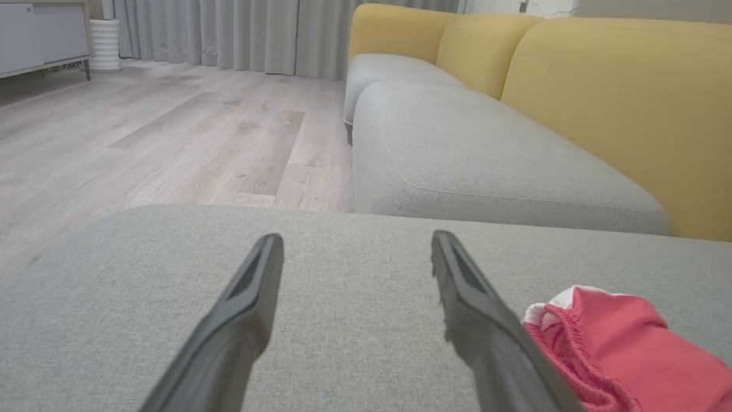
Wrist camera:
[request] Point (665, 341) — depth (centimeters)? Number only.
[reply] 25.8
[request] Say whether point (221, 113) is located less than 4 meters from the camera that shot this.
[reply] yes
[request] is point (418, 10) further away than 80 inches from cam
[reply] yes
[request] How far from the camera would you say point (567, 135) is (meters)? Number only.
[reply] 1.157
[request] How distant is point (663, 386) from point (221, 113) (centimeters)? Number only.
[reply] 225.3
